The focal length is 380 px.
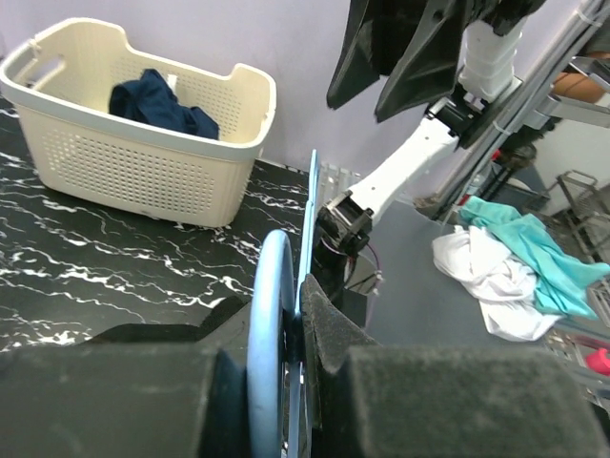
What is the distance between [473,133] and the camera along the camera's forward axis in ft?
1.92

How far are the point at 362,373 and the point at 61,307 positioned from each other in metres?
0.58

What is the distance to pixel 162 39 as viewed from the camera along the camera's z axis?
28.91 inches

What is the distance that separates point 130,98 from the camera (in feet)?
1.86

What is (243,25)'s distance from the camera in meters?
0.69

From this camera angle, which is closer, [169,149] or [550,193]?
[169,149]

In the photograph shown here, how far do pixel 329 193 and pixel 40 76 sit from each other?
574 mm

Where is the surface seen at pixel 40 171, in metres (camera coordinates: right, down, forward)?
(-0.412, -0.096, 0.590)

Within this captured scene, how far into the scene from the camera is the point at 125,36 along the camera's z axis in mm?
670

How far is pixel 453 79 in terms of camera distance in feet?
1.00

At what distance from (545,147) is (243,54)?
241.2 centimetres

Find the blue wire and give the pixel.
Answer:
[272,324]

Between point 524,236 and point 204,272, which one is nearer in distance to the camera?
point 204,272

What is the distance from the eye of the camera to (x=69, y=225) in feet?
1.93

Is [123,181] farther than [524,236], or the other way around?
[524,236]

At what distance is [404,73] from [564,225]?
273.5cm

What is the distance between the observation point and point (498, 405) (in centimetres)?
3.0

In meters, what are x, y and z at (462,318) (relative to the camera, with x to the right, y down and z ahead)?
(0.312, 0.164, 0.705)
